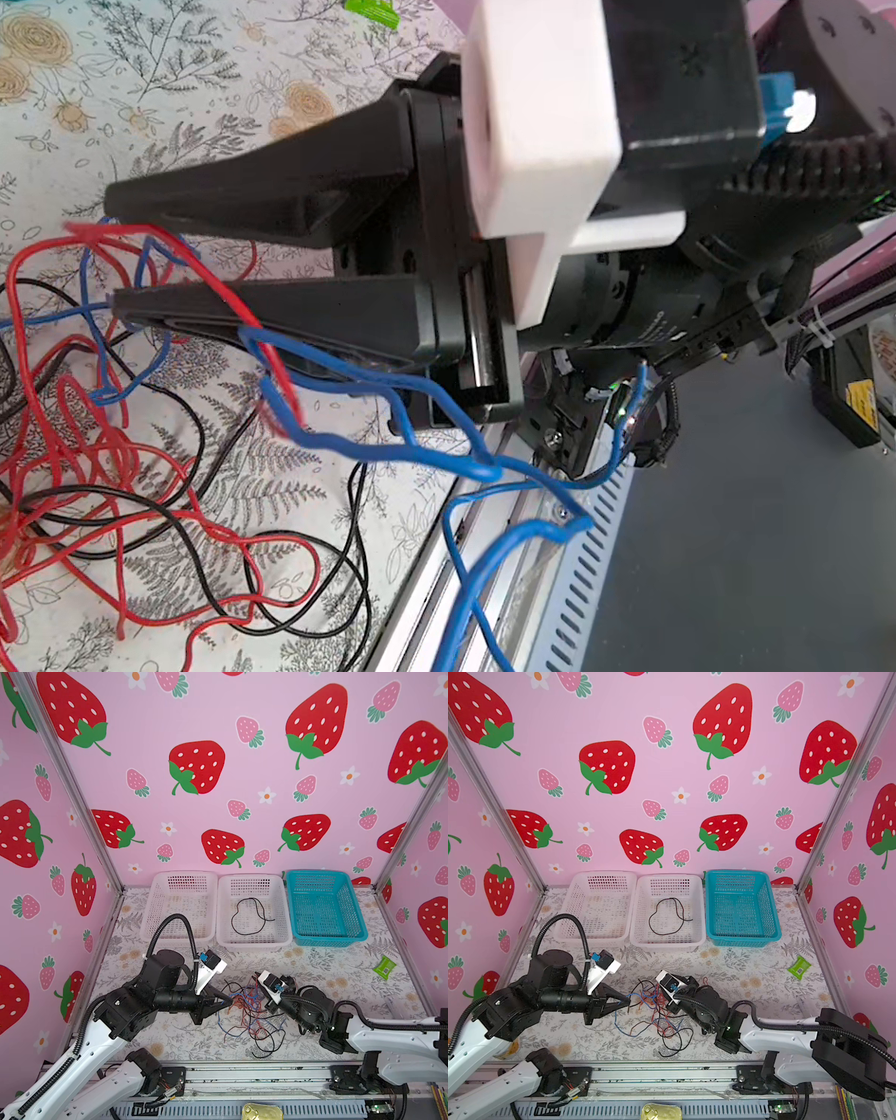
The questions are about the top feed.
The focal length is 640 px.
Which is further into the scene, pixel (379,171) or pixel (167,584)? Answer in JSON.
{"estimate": "pixel (167,584)"}
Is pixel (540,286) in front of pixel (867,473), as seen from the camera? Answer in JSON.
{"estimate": true}
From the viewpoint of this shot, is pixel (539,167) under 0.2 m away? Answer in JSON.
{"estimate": true}
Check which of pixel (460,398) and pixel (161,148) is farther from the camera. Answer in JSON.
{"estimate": "pixel (161,148)"}
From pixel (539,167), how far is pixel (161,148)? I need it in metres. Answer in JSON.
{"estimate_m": 0.364}
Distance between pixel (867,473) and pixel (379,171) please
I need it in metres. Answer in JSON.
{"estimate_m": 0.742}
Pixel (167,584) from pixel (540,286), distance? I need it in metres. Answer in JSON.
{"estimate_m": 0.247}
